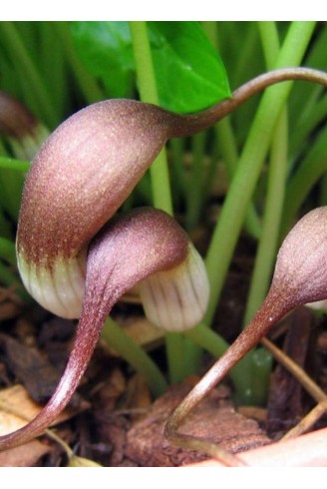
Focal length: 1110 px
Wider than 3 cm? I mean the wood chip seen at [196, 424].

no

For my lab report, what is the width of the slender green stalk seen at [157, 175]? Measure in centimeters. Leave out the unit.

0.3

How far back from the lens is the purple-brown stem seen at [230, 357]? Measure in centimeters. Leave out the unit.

14.1

